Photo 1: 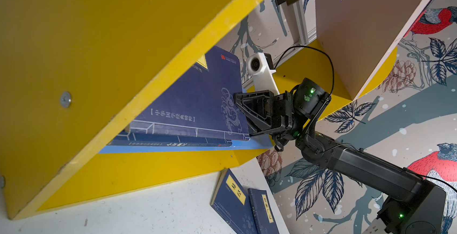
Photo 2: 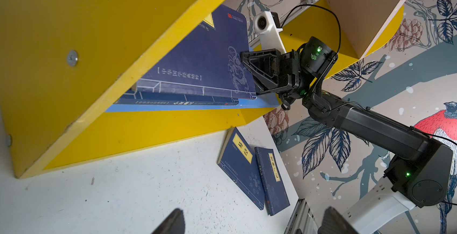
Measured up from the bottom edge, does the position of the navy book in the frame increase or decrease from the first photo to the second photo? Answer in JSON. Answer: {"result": "increase"}
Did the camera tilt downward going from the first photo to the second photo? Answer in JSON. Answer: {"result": "yes"}
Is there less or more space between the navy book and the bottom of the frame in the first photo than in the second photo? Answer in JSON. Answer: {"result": "less"}
